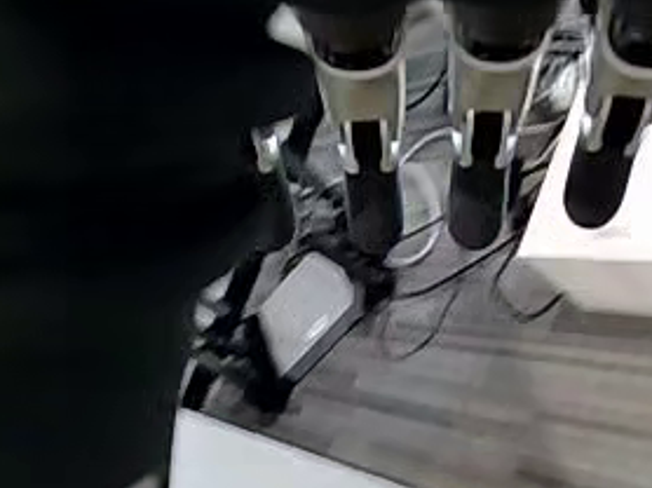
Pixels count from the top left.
Depth comparison of the point at <636, 99> and the point at <104, 468>: the farther is the point at <636, 99>.
The direct distance between the point at <167, 465> and the point at <636, 99> works out to 11 cm.
The point at <639, 425> lies at roughly 82 cm from the camera.
Seen from the camera, the point at <167, 465> lies at a depth of 7 cm.
The distance between the lens and the point at <289, 313> is 134 cm.
Of the point at <120, 456> and the point at <512, 76>, the more remote from the camera is the point at <512, 76>.
